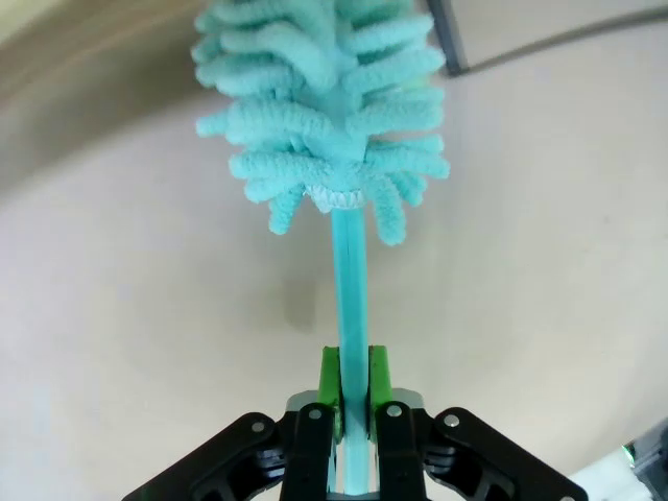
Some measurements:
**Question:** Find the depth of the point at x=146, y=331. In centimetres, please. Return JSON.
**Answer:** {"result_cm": 21.4}

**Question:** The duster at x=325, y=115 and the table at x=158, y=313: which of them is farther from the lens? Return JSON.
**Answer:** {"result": "table"}

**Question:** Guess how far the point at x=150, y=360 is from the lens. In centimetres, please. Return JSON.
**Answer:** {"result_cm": 22.1}

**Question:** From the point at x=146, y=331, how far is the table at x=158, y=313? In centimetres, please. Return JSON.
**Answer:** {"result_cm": 1.7}

